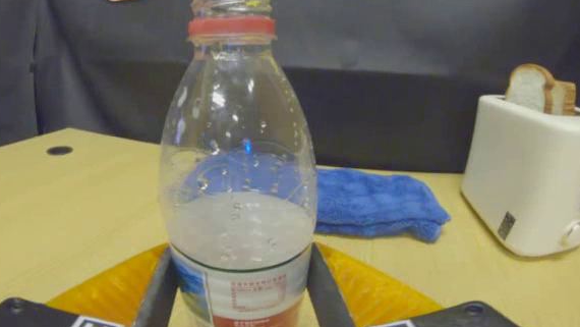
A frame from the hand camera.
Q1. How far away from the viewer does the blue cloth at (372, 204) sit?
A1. 40.2 cm

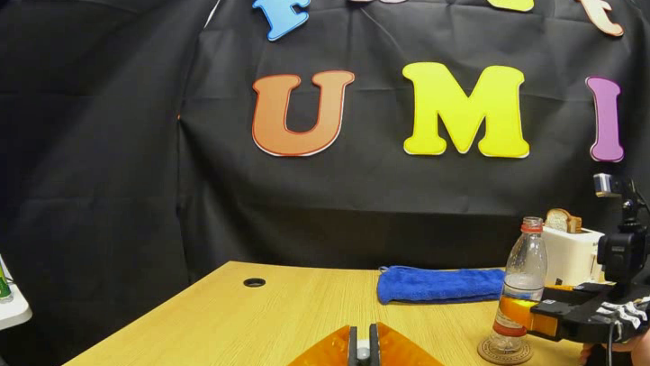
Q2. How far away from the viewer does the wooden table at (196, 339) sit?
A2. 34.6 cm

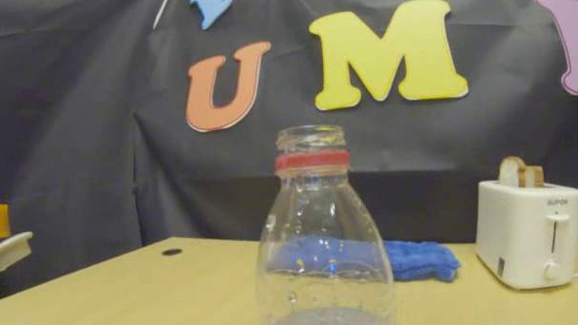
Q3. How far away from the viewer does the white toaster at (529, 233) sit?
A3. 30.8 cm

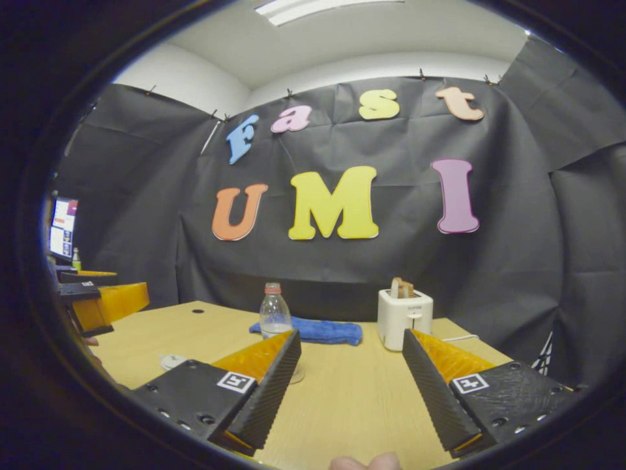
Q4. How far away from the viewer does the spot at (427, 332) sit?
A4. 41.5 cm

